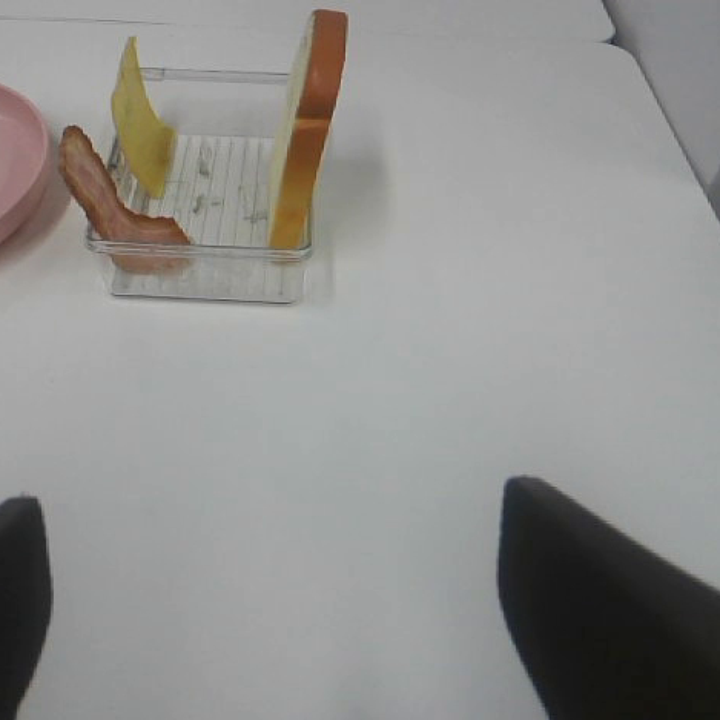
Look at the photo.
Is the bacon seen at (83,169)'s pixel x-coordinate greater than half the image width? -> no
Which half of the photo could you skip when looking for the bacon seen at (83,169), right or left? -> right
